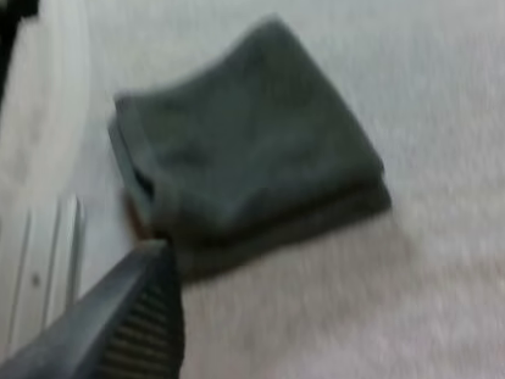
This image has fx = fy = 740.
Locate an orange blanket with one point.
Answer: not found
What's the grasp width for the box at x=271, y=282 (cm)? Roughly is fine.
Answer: box not visible
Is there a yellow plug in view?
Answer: no
